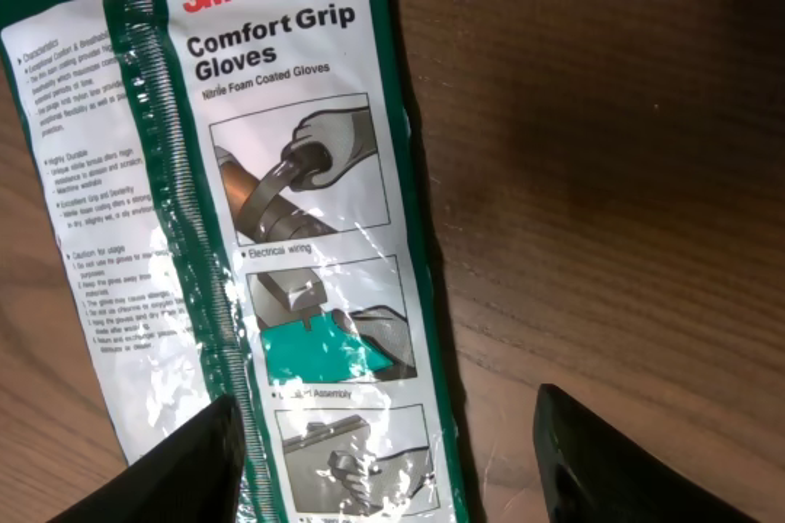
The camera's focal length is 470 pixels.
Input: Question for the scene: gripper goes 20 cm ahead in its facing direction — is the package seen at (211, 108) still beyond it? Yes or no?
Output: no
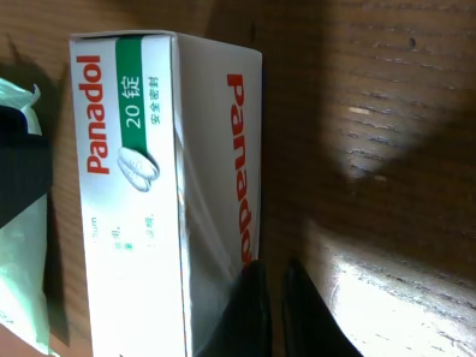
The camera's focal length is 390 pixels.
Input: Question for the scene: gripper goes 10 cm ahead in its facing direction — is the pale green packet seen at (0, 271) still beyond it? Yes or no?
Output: no
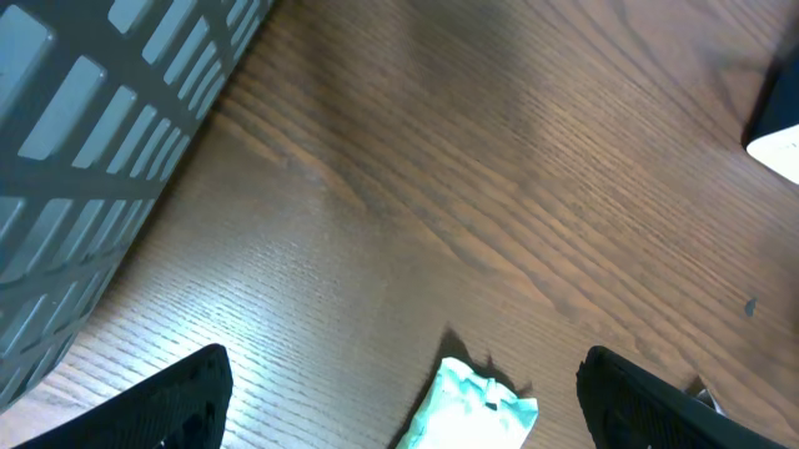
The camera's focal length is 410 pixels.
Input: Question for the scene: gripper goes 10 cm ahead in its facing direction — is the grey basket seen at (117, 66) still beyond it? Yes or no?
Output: no
